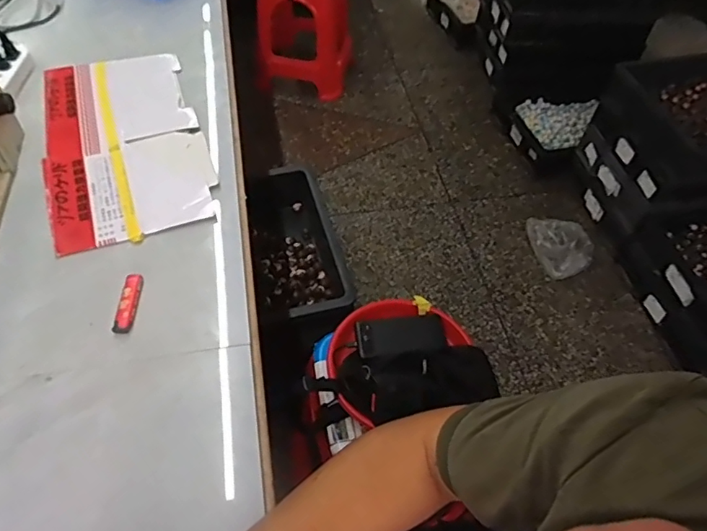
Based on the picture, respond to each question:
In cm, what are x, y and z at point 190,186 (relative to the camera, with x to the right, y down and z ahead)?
(-23.0, -11.1, 74.4)

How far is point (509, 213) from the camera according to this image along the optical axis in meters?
1.721

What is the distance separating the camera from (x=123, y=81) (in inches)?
34.34

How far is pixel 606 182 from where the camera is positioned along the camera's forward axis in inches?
63.33

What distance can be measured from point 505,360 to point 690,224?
642mm

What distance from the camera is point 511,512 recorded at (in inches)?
15.01

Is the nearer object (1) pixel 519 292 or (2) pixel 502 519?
(2) pixel 502 519

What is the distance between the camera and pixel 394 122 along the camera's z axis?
1999 mm

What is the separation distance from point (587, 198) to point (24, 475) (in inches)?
65.41

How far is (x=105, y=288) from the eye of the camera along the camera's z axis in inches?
25.15

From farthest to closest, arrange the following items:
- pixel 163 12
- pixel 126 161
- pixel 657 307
pixel 657 307 > pixel 163 12 > pixel 126 161

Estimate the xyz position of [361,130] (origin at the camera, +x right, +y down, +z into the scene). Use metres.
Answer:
(0.028, -0.500, 1.954)

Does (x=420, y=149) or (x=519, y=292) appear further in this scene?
(x=420, y=149)

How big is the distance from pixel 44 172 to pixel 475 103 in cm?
165.2

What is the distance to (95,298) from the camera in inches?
24.79

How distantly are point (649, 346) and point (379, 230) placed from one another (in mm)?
826

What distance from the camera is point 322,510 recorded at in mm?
459

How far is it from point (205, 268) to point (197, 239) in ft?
0.167

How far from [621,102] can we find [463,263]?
0.611 m

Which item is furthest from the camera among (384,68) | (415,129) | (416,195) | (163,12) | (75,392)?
(384,68)

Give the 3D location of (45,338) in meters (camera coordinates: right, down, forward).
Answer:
(-0.345, 0.081, 0.593)

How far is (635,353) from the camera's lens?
55.74 inches

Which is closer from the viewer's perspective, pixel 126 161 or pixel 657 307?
pixel 126 161
